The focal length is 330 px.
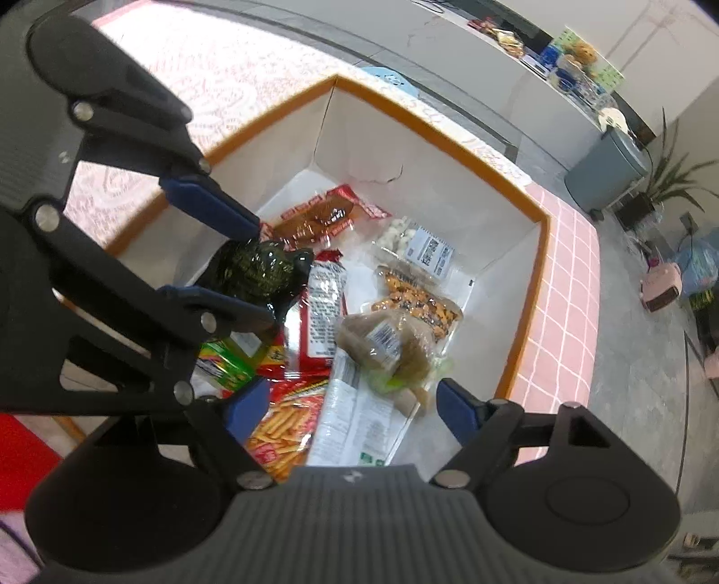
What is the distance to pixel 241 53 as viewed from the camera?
38.9cm

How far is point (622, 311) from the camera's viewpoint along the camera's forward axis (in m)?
1.078

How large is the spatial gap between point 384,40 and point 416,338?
168.7 centimetres

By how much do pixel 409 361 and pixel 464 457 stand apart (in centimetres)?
15.2

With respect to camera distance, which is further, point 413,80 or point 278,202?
point 413,80

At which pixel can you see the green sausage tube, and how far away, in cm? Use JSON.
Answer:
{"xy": [224, 364], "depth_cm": 21.0}

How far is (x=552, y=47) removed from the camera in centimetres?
105.1

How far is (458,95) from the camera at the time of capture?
130.0 cm

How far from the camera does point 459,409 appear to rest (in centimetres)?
11.0

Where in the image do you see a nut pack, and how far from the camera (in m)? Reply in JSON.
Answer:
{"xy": [417, 301], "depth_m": 0.280}

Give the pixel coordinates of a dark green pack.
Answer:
[260,269]

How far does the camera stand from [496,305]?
0.823 ft

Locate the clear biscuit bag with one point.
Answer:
[386, 346]

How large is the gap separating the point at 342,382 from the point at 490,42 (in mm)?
1604

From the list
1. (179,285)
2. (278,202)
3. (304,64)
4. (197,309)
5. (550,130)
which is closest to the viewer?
(197,309)

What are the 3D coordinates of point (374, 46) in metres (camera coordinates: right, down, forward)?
(0.098, -1.277, 1.310)

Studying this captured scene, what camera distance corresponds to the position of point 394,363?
21.4 cm

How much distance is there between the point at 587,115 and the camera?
1085mm

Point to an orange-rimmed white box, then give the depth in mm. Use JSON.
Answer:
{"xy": [449, 148], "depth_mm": 238}

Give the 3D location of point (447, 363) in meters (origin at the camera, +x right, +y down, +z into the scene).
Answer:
(0.079, 0.050, 0.274)

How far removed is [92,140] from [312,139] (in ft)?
0.779

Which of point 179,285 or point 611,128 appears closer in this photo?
point 179,285
